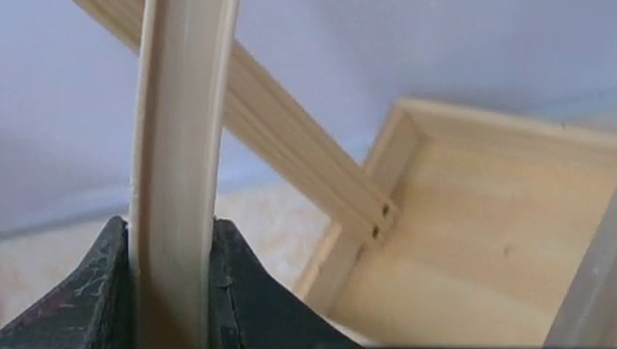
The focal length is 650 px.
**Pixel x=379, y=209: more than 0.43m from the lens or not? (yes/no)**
yes

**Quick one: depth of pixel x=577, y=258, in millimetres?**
Its depth is about 541mm.

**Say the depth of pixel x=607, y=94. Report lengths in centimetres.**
About 61.6cm from the camera.

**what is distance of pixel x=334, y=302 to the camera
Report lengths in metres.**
That's 0.601m.

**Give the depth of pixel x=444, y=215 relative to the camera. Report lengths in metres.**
Depth: 0.606m.

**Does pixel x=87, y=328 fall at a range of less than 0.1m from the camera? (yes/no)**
yes

